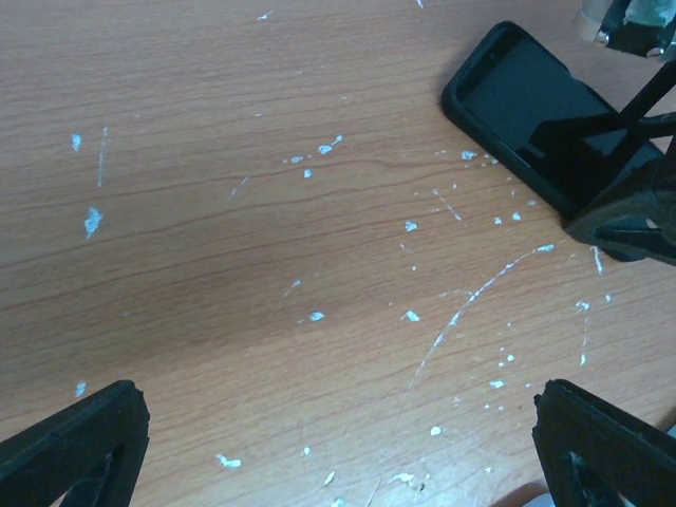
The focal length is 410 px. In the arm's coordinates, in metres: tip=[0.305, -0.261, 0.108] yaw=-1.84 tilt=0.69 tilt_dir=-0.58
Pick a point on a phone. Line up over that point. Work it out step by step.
Phone: pixel (518, 100)
Spot straight below the gripper: (288, 377)
Offset right in the picture ≈ 0.126 m
Offset up in the picture ≈ 0.151 m
Picture right, in the arm's axes = (cos(yaw), sin(yaw)) = (cos(-1.84), sin(-1.84)) = (-0.266, -0.964)
Picture up, in the arm's axes = (-sin(yaw), cos(yaw)) = (0.964, -0.266)
Move = offset right × picture right + offset up × picture up = 0.126 × (-0.266, -0.964) + 0.151 × (0.964, -0.266) = (0.112, -0.162) m
Goal = tip + move = (0.305, -0.261) + (0.112, -0.162) = (0.417, -0.423) m
Length of the move = √(0.112² + (-0.162)²) = 0.197 m
Lined up to begin with (within 0.02 m)? 0.197 ≥ 0.02, so no
